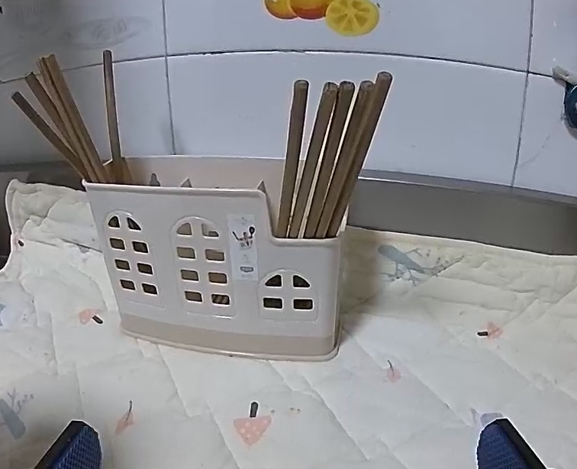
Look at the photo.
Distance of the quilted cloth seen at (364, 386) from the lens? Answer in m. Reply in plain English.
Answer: In this image, the depth of the quilted cloth seen at (364, 386) is roughly 0.331 m.
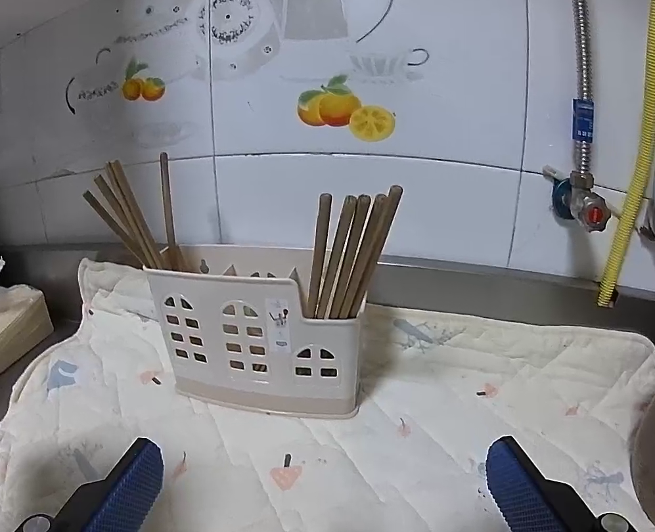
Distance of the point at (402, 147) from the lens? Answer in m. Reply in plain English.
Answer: In this image, the depth of the point at (402, 147) is roughly 0.394 m.
